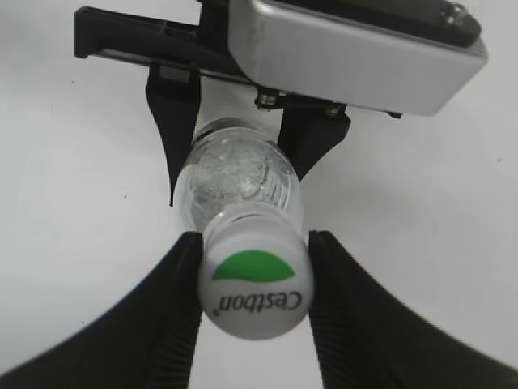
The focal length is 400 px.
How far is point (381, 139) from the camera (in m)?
0.30
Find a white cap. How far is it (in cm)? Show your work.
Position in the image: (256, 273)
Edge pixels: (256, 203), (256, 339)
Apparent size = 339 − 203 = 136 px
Real size ≈ 3.7 cm
Depth = focal length × real size / apparent size = 400 × 3.7 / 136 = 10.9 cm
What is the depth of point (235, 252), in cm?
9.9
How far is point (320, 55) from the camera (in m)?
0.11
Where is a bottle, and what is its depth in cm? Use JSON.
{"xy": [270, 292], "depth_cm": 10.1}
